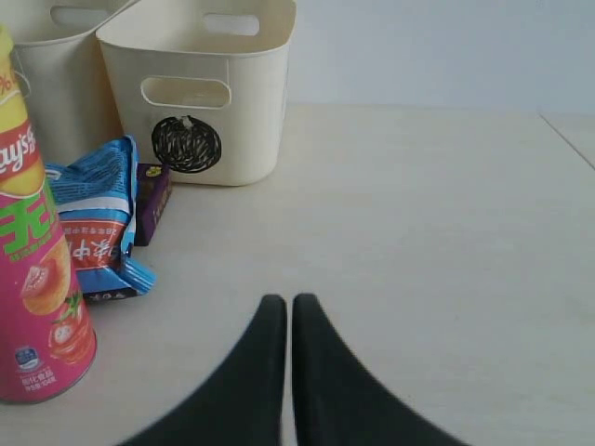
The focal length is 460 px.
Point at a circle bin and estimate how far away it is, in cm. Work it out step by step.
Position in the image: (197, 67)
Edges: (114, 92), (285, 92)
Span in pixels = 285 − 114 = 171 px
True span ≈ 15.8 cm
Depth = focal length × true span ÷ span in pixels = 460 × 15.8 ÷ 171 = 42.5 cm
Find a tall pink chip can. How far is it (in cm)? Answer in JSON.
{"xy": [48, 344], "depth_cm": 25.7}
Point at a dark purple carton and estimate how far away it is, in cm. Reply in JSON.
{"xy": [153, 176], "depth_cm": 43.1}
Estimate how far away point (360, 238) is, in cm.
41.5
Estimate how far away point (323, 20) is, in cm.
59.4
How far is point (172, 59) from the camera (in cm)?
38.6
